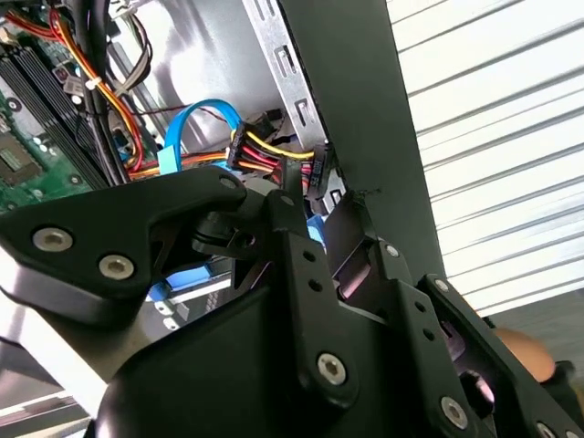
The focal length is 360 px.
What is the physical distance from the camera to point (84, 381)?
2.39 inches

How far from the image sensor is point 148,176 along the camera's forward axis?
0.272m

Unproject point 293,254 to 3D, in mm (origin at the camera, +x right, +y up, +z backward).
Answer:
(1, -9, -89)

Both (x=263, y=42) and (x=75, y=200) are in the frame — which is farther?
(x=263, y=42)

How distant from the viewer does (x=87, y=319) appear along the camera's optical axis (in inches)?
2.50

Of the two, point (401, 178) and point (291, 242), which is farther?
point (401, 178)

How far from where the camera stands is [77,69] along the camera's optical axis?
10.82 inches

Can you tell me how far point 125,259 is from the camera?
69 mm

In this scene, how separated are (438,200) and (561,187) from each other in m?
0.131

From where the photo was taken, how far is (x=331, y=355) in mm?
67

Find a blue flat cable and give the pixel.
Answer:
(173, 131)

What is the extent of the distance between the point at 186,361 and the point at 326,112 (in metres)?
0.117

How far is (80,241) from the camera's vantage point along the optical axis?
0.220 ft

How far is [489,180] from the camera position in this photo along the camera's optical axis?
374mm

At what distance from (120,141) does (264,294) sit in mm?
270

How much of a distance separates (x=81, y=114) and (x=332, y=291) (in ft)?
0.940

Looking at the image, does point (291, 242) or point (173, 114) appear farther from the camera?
point (173, 114)

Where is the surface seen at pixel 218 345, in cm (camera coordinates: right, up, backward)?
(-1.3, -2.3, -6.6)
